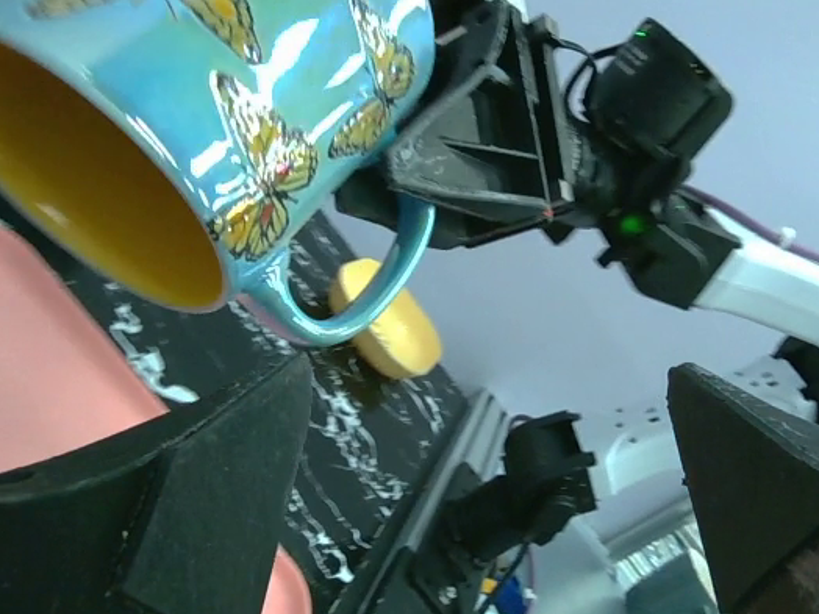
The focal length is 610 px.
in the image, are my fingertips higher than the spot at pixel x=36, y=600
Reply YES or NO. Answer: YES
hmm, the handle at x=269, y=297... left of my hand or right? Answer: left
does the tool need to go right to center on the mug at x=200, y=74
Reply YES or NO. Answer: NO
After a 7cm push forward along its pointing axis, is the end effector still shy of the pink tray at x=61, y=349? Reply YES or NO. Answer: YES
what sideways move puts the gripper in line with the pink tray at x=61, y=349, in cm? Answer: left: 25
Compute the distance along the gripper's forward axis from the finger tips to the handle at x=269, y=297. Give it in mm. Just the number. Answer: 31
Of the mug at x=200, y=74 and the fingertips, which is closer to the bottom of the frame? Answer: the fingertips
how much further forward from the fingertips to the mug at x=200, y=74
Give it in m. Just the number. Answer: 0.04
